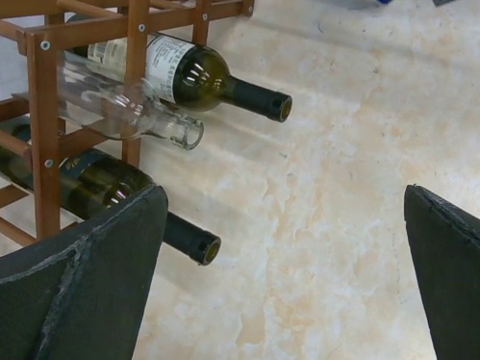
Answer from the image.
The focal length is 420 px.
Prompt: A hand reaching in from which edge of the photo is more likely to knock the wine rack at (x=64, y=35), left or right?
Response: left

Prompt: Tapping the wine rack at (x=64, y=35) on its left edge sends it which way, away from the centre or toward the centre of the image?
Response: toward the centre

